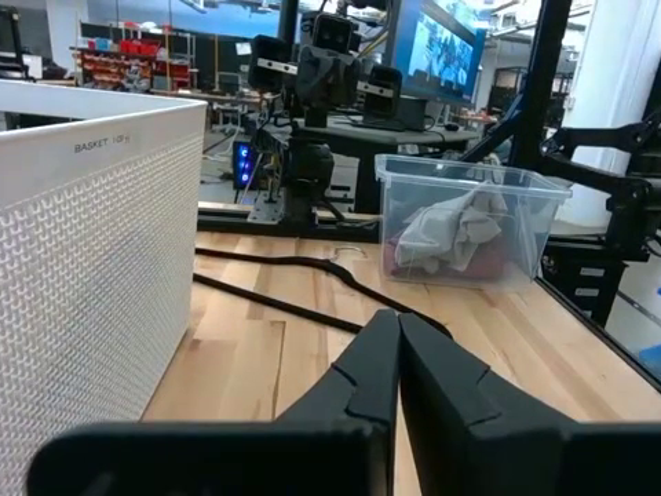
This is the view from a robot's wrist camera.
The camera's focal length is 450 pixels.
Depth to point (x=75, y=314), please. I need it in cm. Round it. 21 cm
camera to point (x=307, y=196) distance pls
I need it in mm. 735 mm
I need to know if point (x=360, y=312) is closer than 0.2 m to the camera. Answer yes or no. no
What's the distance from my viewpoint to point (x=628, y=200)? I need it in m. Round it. 0.79 m
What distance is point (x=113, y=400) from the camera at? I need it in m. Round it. 0.27 m
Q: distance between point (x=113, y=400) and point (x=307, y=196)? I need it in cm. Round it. 50 cm
